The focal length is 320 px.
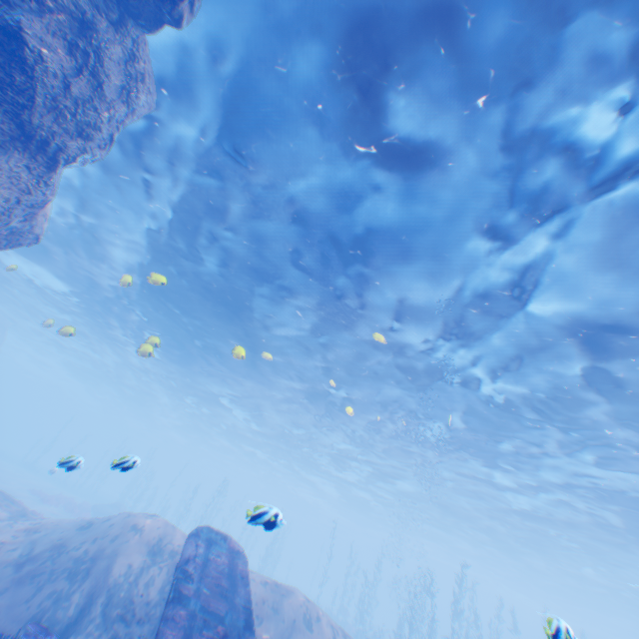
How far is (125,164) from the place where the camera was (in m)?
11.8

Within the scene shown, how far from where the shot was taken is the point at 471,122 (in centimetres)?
709

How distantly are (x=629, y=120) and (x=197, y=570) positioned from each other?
13319 millimetres

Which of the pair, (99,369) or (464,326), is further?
(99,369)

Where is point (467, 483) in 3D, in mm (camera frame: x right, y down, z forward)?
(11362, 12586, 24484)

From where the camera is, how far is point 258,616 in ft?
29.9

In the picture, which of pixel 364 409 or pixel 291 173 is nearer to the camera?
pixel 291 173

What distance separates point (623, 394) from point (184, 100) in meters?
17.6

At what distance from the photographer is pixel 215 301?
17125 mm

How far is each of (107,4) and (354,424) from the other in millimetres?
23266

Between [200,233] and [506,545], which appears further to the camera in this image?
[506,545]

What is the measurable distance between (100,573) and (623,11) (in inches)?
649

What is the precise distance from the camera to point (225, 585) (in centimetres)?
770

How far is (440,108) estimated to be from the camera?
709 centimetres

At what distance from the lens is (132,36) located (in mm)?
7199

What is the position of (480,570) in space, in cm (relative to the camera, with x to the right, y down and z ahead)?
(2719, 4234, 5388)

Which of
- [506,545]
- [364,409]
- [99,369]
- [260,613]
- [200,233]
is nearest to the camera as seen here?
[260,613]

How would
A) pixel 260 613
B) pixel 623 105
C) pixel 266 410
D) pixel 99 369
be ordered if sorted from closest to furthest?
pixel 623 105, pixel 260 613, pixel 266 410, pixel 99 369

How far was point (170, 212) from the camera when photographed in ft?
42.6

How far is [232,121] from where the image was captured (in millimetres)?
9070

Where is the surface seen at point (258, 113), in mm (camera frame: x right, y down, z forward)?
(-1659, -5571, 8633)

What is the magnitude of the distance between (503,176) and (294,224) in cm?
634

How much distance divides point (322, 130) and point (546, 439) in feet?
56.7
